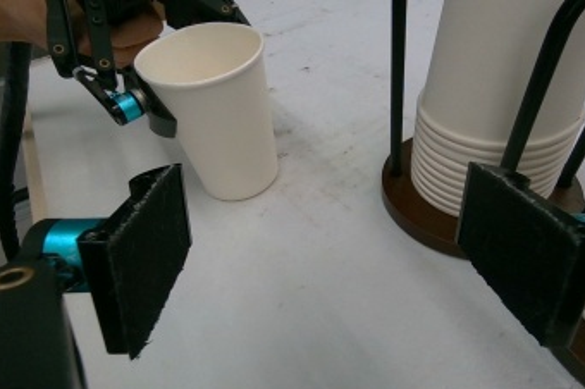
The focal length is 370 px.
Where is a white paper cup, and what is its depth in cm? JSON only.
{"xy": [198, 66], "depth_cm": 23.7}
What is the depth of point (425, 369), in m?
0.156
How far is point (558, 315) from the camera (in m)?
0.075
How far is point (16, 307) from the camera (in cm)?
5.9
